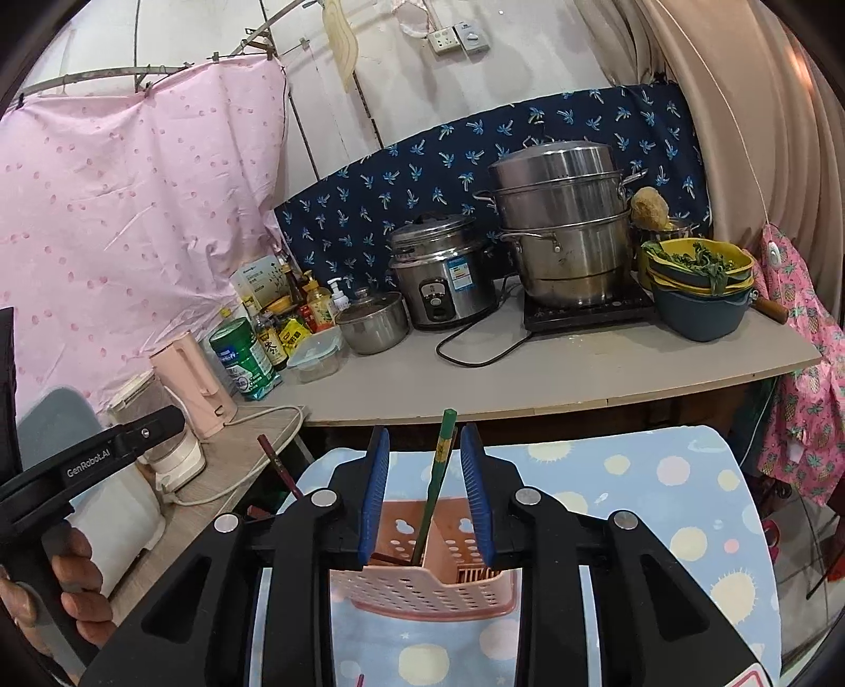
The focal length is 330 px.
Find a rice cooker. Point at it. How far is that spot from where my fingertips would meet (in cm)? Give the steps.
Where the fingertips would meet: pixel (427, 445), depth ≈ 12.9 cm
Rice cooker: pixel (441, 253), depth ≈ 72.5 cm
Forward = object depth − fingertip depth = 72.5 − 12.9 = 59.6 cm
Right of the fingertips ≈ 3.8 cm
Down from the fingertips ≈ -26.7 cm
Straight-line distance = √(forward² + right² + down²) = √(59.6² + 3.8² + (-26.7)²) = 65.4 cm
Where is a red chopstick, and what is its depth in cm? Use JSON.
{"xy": [289, 480], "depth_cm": 27.3}
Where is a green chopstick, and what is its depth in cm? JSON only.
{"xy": [447, 428], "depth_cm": 21.7}
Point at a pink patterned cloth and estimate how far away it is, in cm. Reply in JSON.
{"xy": [183, 154], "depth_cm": 67.6}
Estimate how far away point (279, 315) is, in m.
0.963
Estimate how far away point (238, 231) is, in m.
0.929
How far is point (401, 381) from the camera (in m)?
0.669
